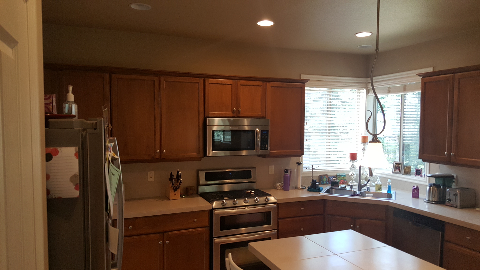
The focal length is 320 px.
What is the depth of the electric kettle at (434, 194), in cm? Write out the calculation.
Edge pixels: (425, 194), (445, 194)
True size: about 20.5 cm
Size in the image = 445 - 425 = 20 px
Distance from the camera = focal length * true size / size in the image = 320 * 20.5 / 20 = 328.0 cm
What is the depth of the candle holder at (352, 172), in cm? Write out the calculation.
Edge pixels: (352, 160), (352, 185)
True size: about 32.8 cm
Size in the image = 185 - 160 = 25 px
Distance from the camera = focal length * true size / size in the image = 320 * 32.8 / 25 = 419.8 cm
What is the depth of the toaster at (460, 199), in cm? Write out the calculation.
Edge pixels: (445, 197), (475, 197)
True size: about 29.6 cm
Size in the image = 475 - 445 = 30 px
Distance from the camera = focal length * true size / size in the image = 320 * 29.6 / 30 = 315.7 cm
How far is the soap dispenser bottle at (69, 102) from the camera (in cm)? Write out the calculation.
Edge pixels: (70, 85), (70, 114)
True size: about 13.1 cm
Size in the image = 114 - 85 = 29 px
Distance from the camera = focal length * true size / size in the image = 320 * 13.1 / 29 = 144.6 cm
